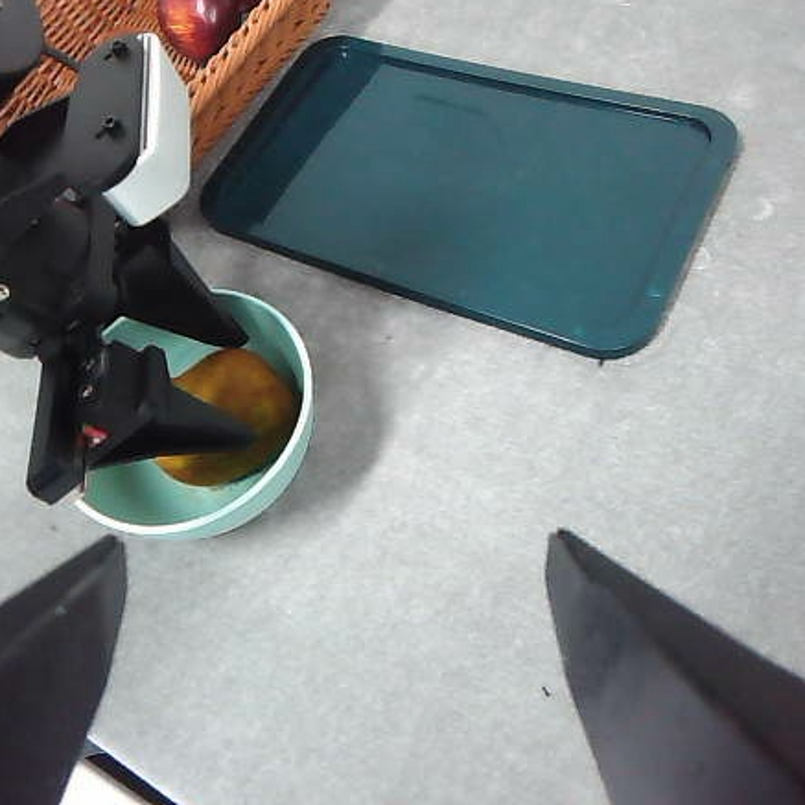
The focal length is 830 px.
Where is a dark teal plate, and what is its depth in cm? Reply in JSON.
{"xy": [466, 177], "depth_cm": 45.8}
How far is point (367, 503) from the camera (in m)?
0.378
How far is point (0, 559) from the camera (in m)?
0.403
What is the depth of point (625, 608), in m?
0.095
